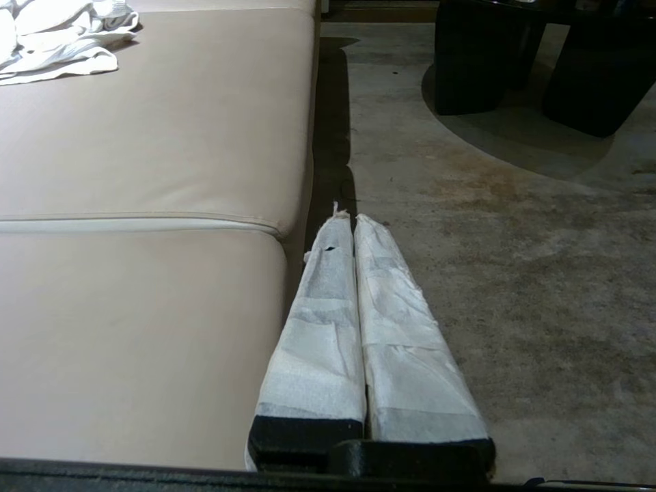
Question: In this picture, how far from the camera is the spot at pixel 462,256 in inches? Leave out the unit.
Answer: 41.8

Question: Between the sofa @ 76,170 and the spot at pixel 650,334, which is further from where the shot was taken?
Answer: spot at pixel 650,334

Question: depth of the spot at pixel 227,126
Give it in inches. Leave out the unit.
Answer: 24.4

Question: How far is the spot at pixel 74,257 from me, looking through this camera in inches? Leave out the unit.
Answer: 17.2

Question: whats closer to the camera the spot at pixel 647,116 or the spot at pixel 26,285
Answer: spot at pixel 26,285

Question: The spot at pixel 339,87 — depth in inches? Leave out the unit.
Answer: 67.0

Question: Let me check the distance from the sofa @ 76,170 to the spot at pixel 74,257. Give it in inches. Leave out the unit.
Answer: 6.5

